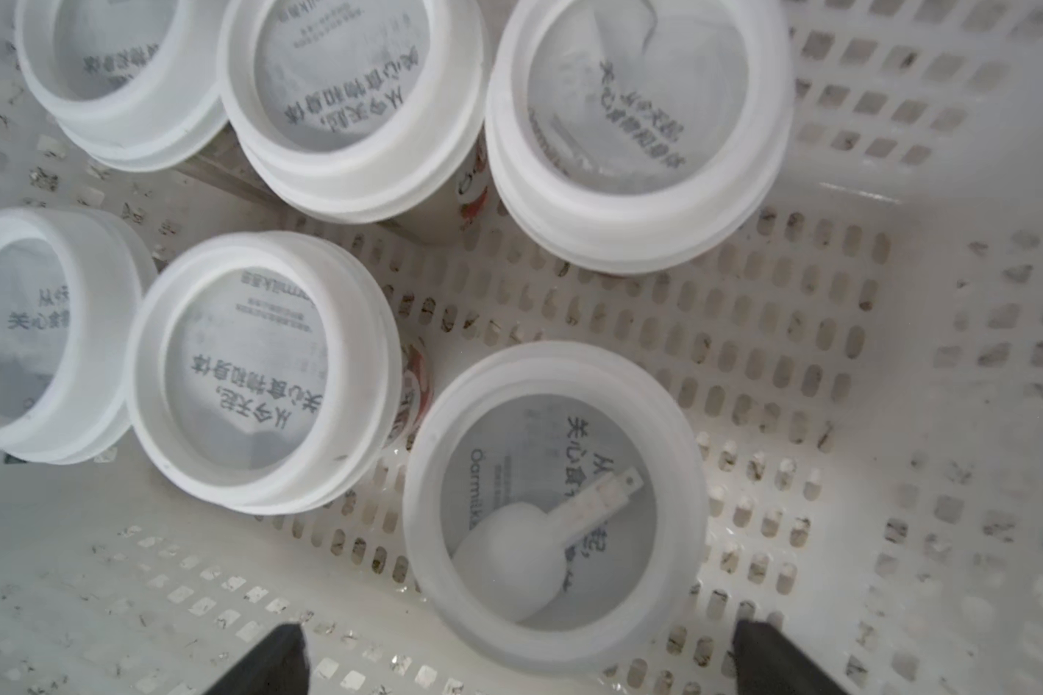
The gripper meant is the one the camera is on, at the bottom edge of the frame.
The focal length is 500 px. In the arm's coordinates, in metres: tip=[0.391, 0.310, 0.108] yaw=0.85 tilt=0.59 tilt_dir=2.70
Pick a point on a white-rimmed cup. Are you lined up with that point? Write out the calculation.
White-rimmed cup: at (625, 230)
Spot straight below the gripper: (518, 642)
Gap right in the image ≈ 0.023 m
Gap up in the image ≈ 0.080 m
Image right, in the arm's axes = (cos(yaw), sin(yaw)) = (cos(0.85), sin(0.85)) = (0.660, 0.751)
Image up, in the arm's axes = (-sin(yaw), cos(yaw)) = (-0.751, 0.660)
Move = gap right × image right + gap up × image up = 0.023 × (0.660, 0.751) + 0.080 × (-0.751, 0.660) = (-0.045, 0.070) m
New position = tip + move = (0.391, 0.310) + (-0.045, 0.070) = (0.346, 0.380) m
Length of the move = √((-0.045)² + 0.070²) = 0.083 m
Lined up (within 0.02 m)? 0.083 ≥ 0.02, so no
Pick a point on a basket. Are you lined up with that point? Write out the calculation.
Basket: at (929, 356)
Spot straight below the gripper: (518, 642)
Gap right in the image ≈ 0.121 m
Gap up in the image ≈ 0.064 m
Image right, in the arm's axes = (cos(yaw), sin(yaw)) = (cos(0.85), sin(0.85)) = (0.660, 0.751)
Image up, in the arm's axes = (-sin(yaw), cos(yaw)) = (-0.751, 0.660)
Move = gap right × image right + gap up × image up = 0.121 × (0.660, 0.751) + 0.064 × (-0.751, 0.660) = (0.032, 0.133) m
New position = tip + move = (0.391, 0.310) + (0.032, 0.133) = (0.423, 0.443) m
Length of the move = √(0.032² + 0.133²) = 0.137 m
Lined up (within 0.02 m)? 0.137 ≥ 0.02, so no
